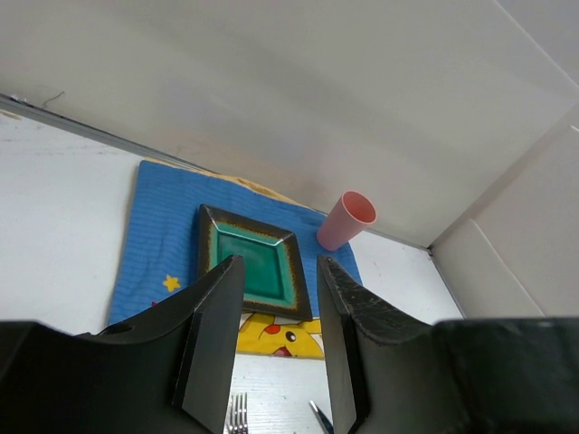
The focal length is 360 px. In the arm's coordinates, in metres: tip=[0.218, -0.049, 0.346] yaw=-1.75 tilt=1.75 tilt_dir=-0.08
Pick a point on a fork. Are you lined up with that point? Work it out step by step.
Fork: at (238, 406)
Where the gripper would land if lowered straight down: below the image
Gap right in the image ≈ 0.123 m
Gap up in the image ≈ 0.094 m
Image right, in the arm's axes = (cos(yaw), sin(yaw)) = (cos(-1.75), sin(-1.75)) = (-0.178, -0.984)
Image up, in the arm's axes = (-sin(yaw), cos(yaw)) = (0.984, -0.178)
Move = gap right · image right + gap up · image up = 0.123 · (-0.178, -0.984) + 0.094 · (0.984, -0.178) = (0.071, -0.138) m
New position = tip + move = (0.218, -0.049) + (0.071, -0.138) = (0.289, -0.187) m
Length of the move = √(0.071² + (-0.138)²) = 0.155 m
Lined up (within 0.02 m)? 0.155 ≥ 0.02, so no
